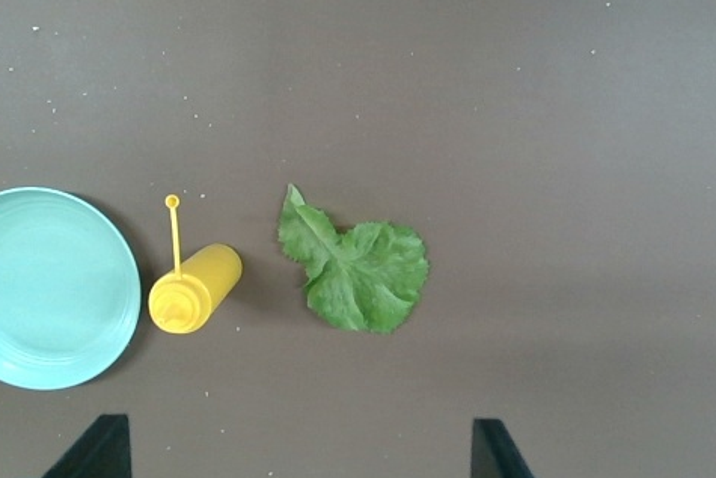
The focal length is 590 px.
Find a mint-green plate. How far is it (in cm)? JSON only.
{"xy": [36, 276], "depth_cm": 57.2}
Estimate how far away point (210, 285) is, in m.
0.456
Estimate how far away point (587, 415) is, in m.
0.595
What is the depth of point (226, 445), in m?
0.599
